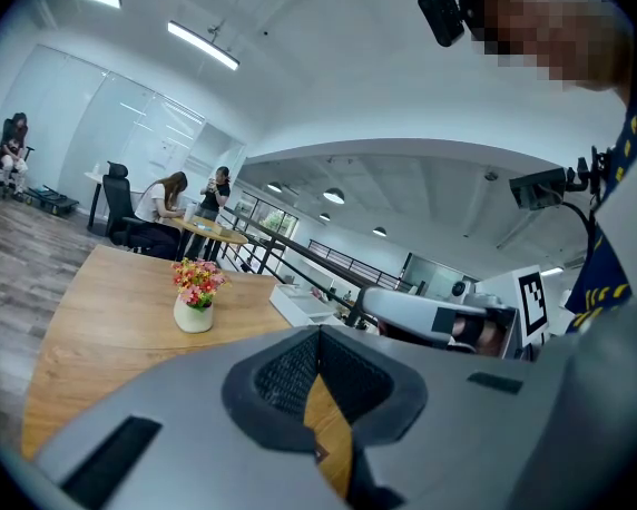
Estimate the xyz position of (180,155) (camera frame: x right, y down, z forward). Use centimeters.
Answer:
(-237.9, -169.3, 211.8)

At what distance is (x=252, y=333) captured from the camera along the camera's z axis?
50.8 cm

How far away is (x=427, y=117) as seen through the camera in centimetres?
98.0

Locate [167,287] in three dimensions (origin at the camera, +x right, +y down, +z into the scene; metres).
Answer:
(-0.535, 0.124, 0.474)

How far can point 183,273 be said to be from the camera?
34.2cm

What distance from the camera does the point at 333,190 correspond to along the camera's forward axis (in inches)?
140.17

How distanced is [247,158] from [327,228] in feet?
12.313

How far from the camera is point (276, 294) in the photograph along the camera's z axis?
75.5 cm

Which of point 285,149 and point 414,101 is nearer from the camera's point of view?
point 414,101

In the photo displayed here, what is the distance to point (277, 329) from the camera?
59.8cm

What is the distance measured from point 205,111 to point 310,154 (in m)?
2.227

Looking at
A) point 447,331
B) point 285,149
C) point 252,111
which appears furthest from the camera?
point 252,111

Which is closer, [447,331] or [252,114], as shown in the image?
[447,331]

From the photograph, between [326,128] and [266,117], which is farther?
[266,117]

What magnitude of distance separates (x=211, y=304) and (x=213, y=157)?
11.686 feet

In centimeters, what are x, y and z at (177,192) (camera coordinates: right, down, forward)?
(-144.7, -63.0, 134.8)

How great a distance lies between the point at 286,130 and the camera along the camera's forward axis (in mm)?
2355

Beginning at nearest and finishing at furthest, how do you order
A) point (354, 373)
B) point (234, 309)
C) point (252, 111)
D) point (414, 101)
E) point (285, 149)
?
point (354, 373), point (234, 309), point (414, 101), point (285, 149), point (252, 111)

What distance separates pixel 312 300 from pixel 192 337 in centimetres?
53.9

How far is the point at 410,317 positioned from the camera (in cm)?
11.1

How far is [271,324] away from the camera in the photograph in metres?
0.602

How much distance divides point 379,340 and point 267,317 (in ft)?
2.076

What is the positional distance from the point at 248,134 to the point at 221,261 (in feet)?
8.449
